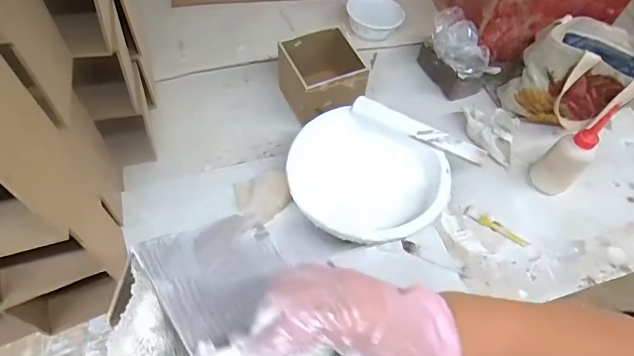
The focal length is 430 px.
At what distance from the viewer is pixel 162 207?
25.70 inches

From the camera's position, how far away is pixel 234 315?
0.296 meters

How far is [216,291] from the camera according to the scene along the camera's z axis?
0.998 feet

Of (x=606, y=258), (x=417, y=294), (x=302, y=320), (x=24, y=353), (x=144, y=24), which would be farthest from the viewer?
(x=144, y=24)

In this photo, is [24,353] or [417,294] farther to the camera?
[24,353]

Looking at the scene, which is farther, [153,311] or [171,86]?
[171,86]

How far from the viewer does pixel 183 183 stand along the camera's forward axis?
2.227 feet

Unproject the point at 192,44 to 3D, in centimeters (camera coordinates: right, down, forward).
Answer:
(-24.1, -25.8, 83.7)

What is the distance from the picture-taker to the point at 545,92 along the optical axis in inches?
28.26

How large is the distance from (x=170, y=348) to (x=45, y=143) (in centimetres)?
22.1

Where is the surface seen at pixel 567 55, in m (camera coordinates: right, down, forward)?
(0.390, -0.190, 0.673)

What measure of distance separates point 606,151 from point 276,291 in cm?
73.7

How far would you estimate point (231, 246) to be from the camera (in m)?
0.340

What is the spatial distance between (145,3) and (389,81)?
0.529m

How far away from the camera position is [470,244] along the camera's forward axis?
0.638 metres

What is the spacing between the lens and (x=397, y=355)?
0.791ft

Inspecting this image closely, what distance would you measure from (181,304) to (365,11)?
716 millimetres

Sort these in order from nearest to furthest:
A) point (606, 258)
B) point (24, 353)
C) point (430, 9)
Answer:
point (24, 353), point (606, 258), point (430, 9)

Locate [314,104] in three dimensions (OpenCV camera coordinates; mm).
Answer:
(-4, -119, 697)

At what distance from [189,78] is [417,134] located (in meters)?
0.415

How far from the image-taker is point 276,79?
77.8cm

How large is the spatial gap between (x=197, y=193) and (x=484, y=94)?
1.796ft
